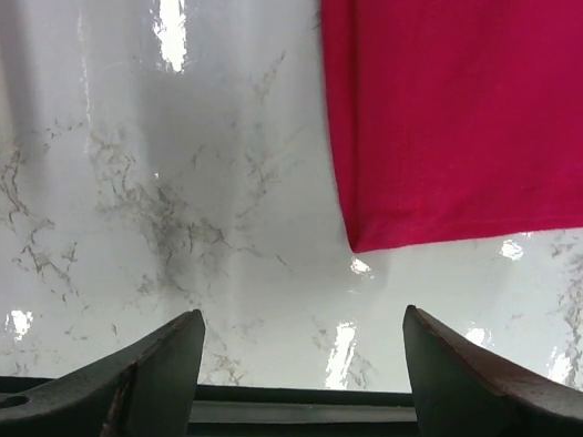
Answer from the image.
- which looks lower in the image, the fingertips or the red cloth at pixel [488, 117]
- the fingertips
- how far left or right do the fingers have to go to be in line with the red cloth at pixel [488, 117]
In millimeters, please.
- right 59 millimeters
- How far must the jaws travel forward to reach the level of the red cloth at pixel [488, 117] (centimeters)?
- approx. 4.2 centimeters
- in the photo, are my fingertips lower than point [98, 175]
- yes
